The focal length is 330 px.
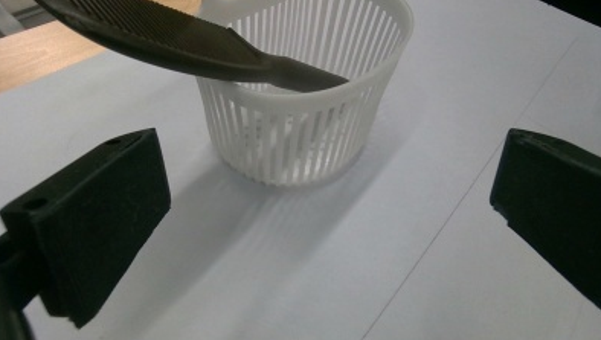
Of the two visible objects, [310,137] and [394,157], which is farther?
[394,157]

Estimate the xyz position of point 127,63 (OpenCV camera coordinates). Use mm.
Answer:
(-147, -91, 283)

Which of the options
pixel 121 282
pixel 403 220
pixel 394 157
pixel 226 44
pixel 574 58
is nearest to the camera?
pixel 226 44

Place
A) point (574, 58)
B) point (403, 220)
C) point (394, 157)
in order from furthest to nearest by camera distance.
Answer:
point (574, 58) → point (394, 157) → point (403, 220)

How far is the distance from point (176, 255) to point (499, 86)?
1.065ft

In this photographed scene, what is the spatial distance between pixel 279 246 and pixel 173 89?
0.16 metres

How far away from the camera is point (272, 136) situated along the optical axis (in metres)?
0.18

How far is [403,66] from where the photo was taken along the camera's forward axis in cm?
32.1

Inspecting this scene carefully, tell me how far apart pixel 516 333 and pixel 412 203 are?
0.315 ft

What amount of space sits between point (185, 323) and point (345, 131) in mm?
136

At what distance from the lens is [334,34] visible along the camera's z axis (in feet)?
0.83

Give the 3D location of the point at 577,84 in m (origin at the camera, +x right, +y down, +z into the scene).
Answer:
(0.289, -0.089, 0.337)

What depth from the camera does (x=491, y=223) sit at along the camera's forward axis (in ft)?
0.76

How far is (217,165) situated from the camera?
23.4 centimetres

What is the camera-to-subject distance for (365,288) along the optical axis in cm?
19.5

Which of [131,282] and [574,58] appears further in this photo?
[574,58]

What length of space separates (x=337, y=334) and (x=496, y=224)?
138mm

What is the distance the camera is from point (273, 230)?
0.21 meters

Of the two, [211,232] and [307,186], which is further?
[307,186]

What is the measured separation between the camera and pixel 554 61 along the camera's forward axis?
0.36 meters

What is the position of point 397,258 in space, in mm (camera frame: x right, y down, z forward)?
(61, 56, 208)

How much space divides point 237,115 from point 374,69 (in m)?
0.07

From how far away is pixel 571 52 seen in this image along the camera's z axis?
0.37 meters
